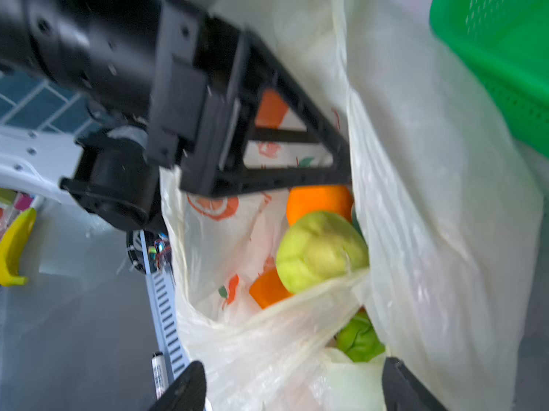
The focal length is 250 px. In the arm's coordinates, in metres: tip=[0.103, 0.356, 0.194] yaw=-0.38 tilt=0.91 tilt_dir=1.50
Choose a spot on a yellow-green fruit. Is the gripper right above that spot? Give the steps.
Yellow-green fruit: pixel (322, 248)
Going straight down, the gripper lands at: (322, 361)
Offset right in the picture: about 0.004 m
Offset up in the picture: about 0.062 m
Picture right, in the arm's axes = (cos(yaw), sin(yaw)) = (cos(-0.38), sin(-0.38)) = (0.929, -0.371)
Picture up, in the arm's axes = (-sin(yaw), cos(yaw)) = (0.371, 0.929)
Move = offset right * picture right + offset up * picture up = 0.004 * (0.929, -0.371) + 0.062 * (0.371, 0.929) = (0.027, 0.056) m
Goal = tip + move = (0.103, 0.356) + (0.027, 0.056) = (0.130, 0.412) m
Length of the move = sqrt(0.027^2 + 0.056^2) = 0.062 m
Lined up (within 0.02 m)? 0.062 >= 0.02, so no
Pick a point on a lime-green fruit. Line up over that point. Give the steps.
Lime-green fruit: pixel (358, 343)
Going straight down, the gripper lands at: (322, 361)
Offset right in the picture: about 0.014 m
Offset up in the picture: about 0.008 m
Picture right, in the arm's axes = (cos(yaw), sin(yaw)) = (cos(-0.38), sin(-0.38)) = (0.929, -0.371)
Picture up, in the arm's axes = (-sin(yaw), cos(yaw)) = (0.371, 0.929)
Move = offset right * picture right + offset up * picture up = 0.014 * (0.929, -0.371) + 0.008 * (0.371, 0.929) = (0.016, 0.002) m
Goal = tip + move = (0.103, 0.356) + (0.016, 0.002) = (0.119, 0.358) m
Length of the move = sqrt(0.016^2 + 0.002^2) = 0.016 m
Already lined up (within 0.02 m)? 0.016 < 0.02, so yes
